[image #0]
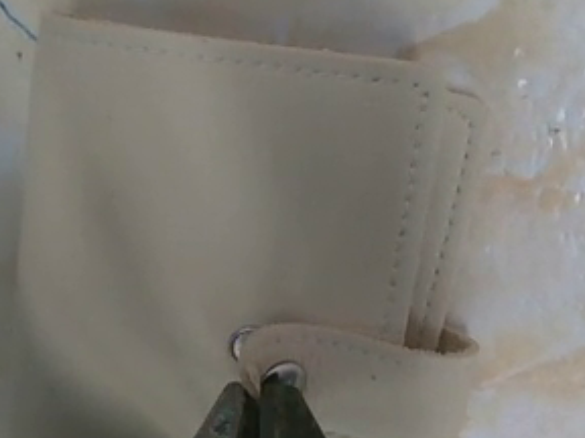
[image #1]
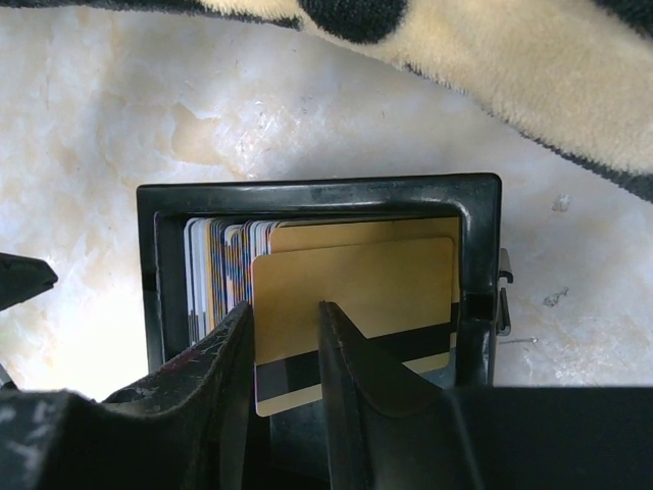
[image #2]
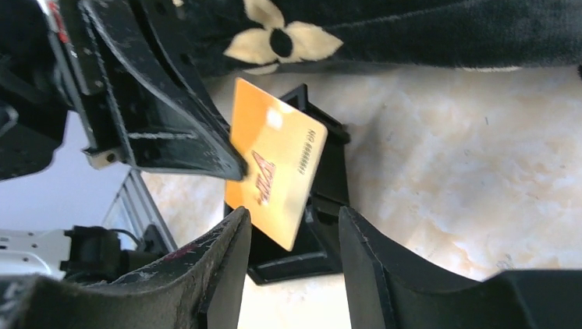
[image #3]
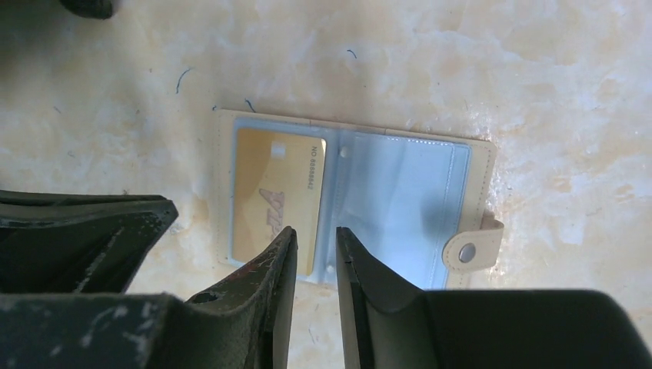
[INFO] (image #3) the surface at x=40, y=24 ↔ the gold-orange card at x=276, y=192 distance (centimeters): 19.9
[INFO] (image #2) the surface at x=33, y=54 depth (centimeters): 23.7
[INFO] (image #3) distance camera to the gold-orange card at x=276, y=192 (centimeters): 20.6
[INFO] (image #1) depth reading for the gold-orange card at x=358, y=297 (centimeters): 14.3
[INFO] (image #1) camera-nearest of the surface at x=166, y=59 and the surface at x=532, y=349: surface at x=532, y=349
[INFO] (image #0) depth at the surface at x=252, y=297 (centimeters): 15.2
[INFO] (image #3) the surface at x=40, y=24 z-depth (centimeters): 22.2
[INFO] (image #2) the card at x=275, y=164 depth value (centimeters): 17.1
